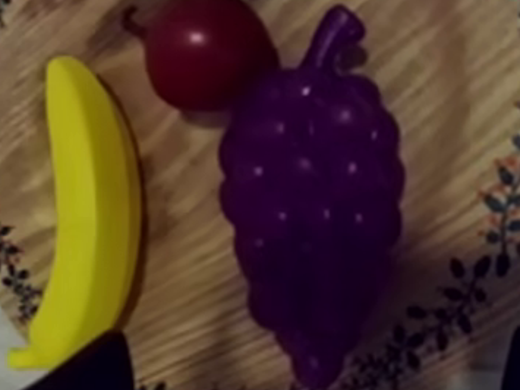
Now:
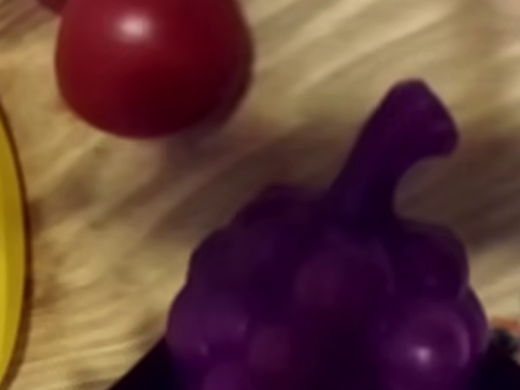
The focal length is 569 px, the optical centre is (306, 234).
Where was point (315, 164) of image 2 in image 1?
hidden
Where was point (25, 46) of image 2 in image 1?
[128, 48]
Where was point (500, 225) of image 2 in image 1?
[477, 92]
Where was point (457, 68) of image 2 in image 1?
out of view
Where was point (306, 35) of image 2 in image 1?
[321, 1]
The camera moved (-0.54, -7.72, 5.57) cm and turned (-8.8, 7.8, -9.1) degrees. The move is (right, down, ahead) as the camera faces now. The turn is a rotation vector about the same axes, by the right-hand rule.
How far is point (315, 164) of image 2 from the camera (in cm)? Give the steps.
Same point in image 1: hidden, so can't triangulate
Depth by eye ≈ 16.5 cm
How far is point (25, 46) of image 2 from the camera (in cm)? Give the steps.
Same point in image 1: (128, 48)
Lens distortion: too large to triangulate
Depth by eye ≈ 16.8 cm
